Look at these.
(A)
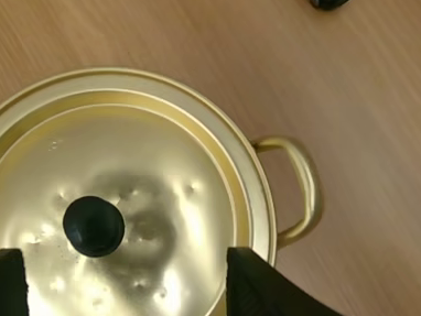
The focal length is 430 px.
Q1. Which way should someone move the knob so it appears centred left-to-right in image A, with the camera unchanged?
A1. right

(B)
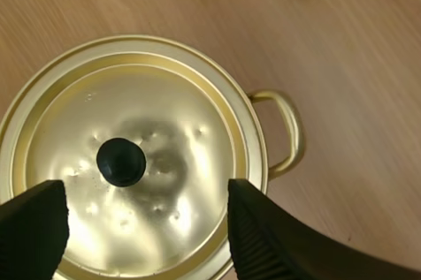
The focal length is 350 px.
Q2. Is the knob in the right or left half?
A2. left

